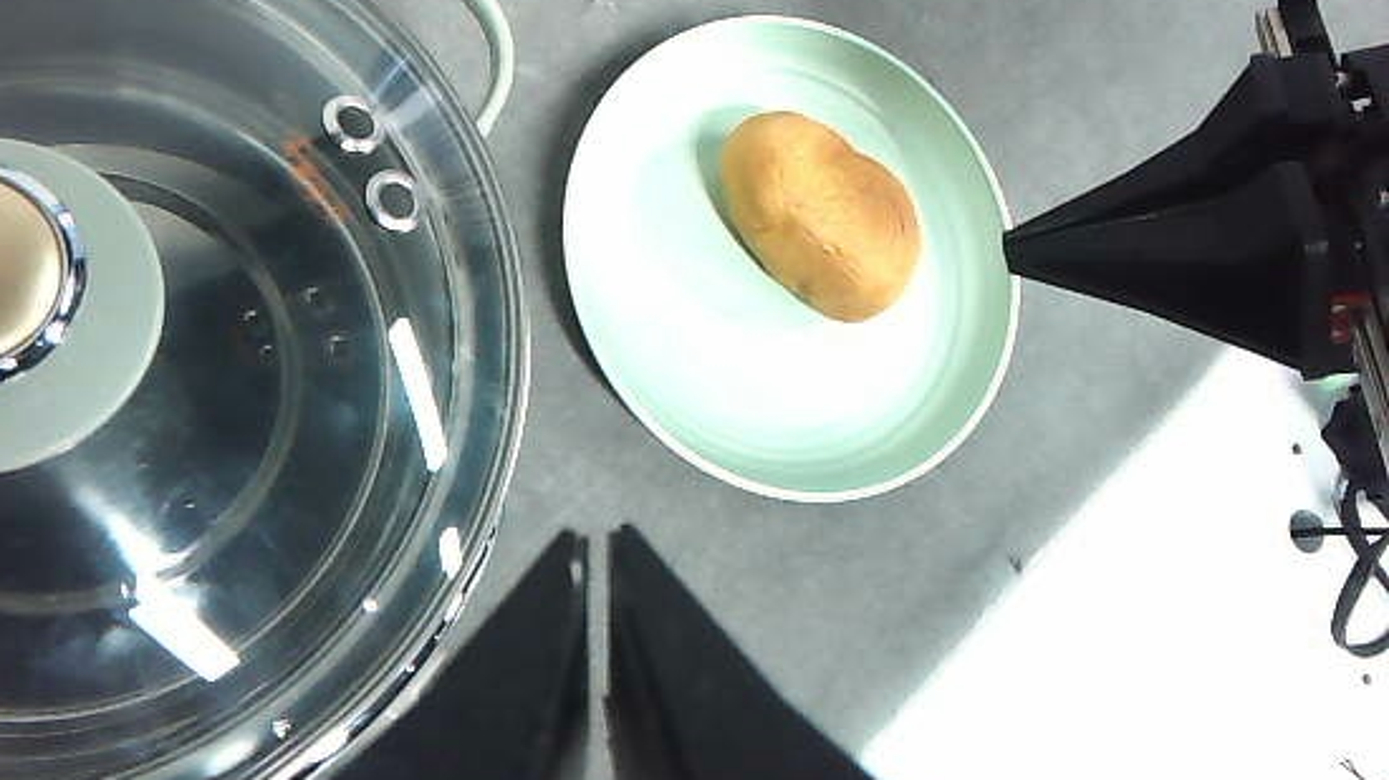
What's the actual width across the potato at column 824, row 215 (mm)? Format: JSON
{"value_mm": 60}
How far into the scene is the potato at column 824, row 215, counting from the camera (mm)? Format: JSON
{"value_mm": 455}
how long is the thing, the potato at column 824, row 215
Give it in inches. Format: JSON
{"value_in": 3.6}
